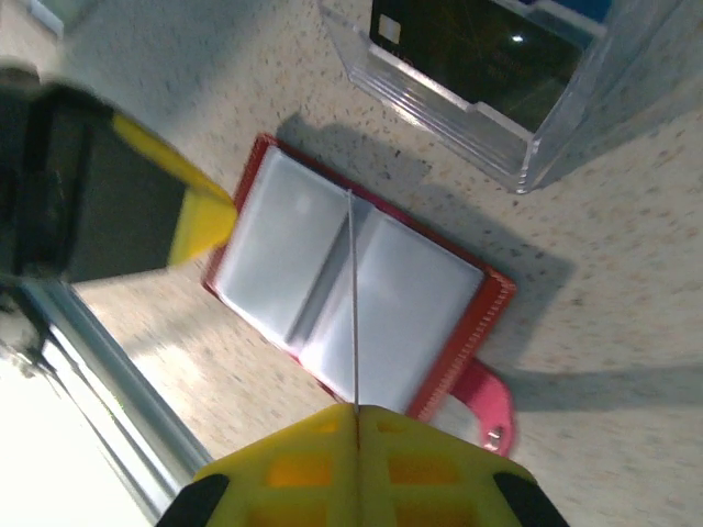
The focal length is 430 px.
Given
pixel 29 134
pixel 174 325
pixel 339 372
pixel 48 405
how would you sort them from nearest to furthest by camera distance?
pixel 29 134 < pixel 339 372 < pixel 174 325 < pixel 48 405

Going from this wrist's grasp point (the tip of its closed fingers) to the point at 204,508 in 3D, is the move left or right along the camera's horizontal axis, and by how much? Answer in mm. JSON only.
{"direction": "left", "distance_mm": 20}

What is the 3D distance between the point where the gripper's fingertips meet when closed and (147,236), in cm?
11.4

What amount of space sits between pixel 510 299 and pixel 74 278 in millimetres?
171

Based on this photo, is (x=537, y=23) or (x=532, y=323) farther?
(x=532, y=323)

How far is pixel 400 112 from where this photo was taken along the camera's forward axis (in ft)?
0.667

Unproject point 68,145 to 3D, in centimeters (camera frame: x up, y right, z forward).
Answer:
(4.1, -9.5, 14.2)

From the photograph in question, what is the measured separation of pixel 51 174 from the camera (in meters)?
0.143

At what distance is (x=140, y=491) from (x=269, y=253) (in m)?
0.245

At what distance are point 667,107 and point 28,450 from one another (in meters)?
0.569

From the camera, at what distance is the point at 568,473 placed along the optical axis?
0.603 feet

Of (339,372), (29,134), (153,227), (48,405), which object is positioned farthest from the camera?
(48,405)

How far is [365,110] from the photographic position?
212 millimetres

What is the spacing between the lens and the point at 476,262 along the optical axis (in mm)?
189

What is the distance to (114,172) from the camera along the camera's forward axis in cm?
14.7

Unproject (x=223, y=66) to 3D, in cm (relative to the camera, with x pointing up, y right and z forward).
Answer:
(12.0, -7.7, 25.3)

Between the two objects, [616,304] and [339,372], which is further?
[339,372]

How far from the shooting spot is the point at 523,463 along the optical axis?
192 millimetres

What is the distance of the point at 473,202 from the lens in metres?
0.192

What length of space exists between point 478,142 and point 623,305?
0.088 meters

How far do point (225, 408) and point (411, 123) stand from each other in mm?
210

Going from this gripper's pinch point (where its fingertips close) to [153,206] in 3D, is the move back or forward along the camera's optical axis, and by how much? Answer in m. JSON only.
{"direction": "forward", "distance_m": 0.064}

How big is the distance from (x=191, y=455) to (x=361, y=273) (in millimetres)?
198

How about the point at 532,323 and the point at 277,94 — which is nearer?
the point at 532,323

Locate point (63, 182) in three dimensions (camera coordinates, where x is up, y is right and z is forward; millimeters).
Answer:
(29, -99, 145)

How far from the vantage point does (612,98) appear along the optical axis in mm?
162

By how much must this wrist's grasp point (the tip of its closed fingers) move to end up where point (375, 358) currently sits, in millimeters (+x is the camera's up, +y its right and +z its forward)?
(-10, 9, 119)
